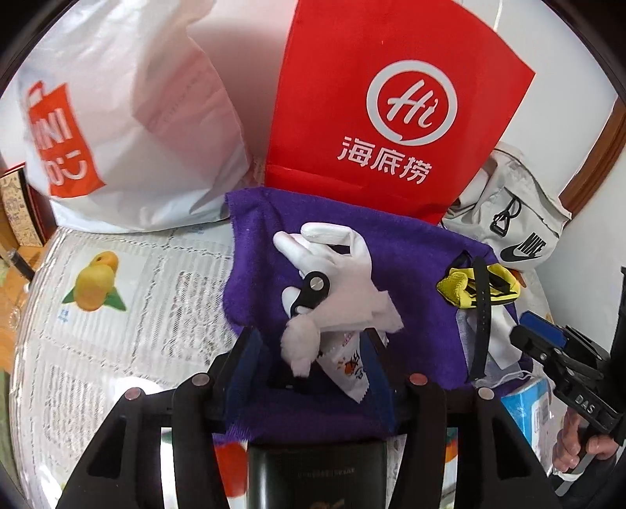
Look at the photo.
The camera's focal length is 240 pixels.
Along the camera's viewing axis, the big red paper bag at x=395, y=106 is 15.7cm out.
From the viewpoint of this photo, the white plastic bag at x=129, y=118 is 8.3cm away.
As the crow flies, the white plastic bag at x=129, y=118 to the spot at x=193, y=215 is 11.4cm.
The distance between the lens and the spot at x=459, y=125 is 16.1cm.
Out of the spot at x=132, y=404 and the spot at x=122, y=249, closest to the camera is the spot at x=132, y=404.
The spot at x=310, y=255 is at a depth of 18.7cm.
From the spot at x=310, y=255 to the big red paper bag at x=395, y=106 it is 14.8cm.
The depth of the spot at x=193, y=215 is 19.2cm.
